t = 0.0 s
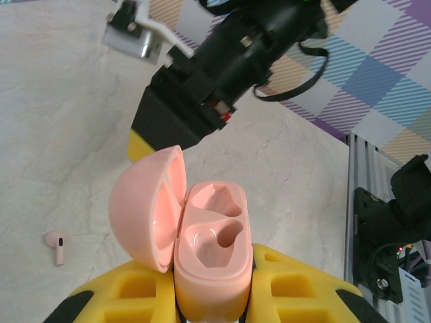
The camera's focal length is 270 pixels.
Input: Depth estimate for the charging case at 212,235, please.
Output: roughly 0.075 meters
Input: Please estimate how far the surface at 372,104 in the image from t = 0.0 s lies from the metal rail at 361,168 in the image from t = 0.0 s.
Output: roughly 0.164 meters
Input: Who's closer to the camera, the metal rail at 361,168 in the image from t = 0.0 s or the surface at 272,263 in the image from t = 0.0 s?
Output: the surface at 272,263 in the image from t = 0.0 s
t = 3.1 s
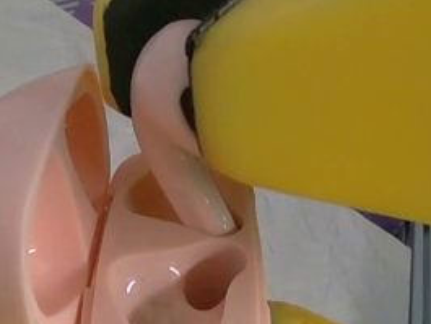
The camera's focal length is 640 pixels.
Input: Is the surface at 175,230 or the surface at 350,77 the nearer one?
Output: the surface at 350,77
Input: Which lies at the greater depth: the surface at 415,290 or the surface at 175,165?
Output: the surface at 415,290
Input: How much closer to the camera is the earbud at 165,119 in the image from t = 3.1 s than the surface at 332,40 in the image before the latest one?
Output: 0.504 meters
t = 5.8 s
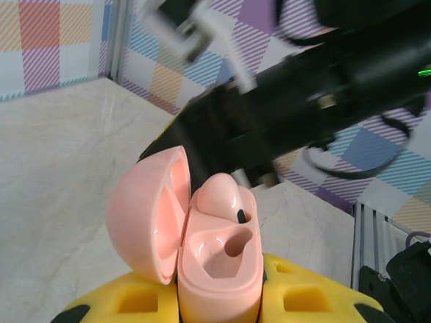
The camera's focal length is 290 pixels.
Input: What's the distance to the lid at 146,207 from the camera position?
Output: roughly 0.059 meters
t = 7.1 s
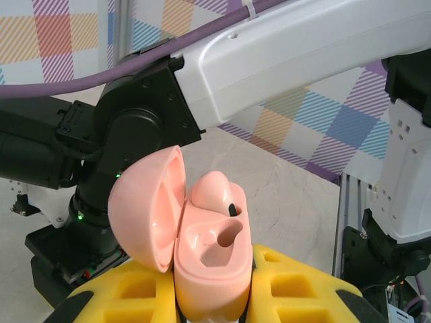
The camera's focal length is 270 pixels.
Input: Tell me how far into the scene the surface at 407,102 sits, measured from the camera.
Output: roughly 0.246 meters
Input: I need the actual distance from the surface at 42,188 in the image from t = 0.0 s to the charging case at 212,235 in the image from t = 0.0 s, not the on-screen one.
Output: roughly 0.273 meters
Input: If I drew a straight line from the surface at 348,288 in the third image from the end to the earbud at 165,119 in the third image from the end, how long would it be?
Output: roughly 0.510 meters
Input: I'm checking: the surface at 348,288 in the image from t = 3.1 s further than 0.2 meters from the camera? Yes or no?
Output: yes
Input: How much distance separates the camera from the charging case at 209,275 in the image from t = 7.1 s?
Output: roughly 0.059 meters
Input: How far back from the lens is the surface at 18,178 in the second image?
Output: roughly 0.061 meters
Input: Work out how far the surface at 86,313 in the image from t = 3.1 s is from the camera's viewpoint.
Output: roughly 0.068 meters
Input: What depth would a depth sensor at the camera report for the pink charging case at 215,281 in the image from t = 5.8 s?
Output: roughly 0.060 meters
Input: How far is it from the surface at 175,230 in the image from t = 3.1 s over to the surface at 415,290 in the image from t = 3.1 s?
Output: roughly 0.564 meters
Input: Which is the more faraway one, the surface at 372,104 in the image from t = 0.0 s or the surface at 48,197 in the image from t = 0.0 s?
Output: the surface at 372,104 in the image from t = 0.0 s
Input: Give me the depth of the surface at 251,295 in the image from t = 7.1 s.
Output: roughly 0.061 meters
